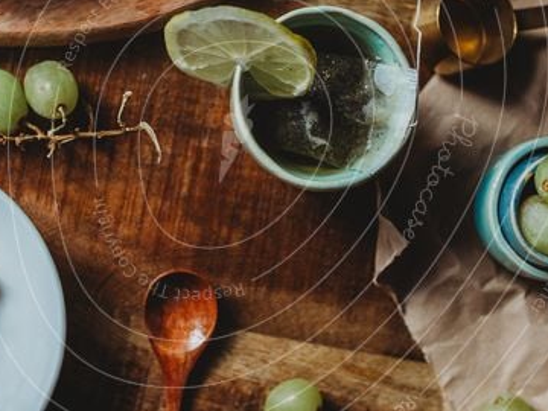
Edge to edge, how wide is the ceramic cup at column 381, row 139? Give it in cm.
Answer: 7.1 cm
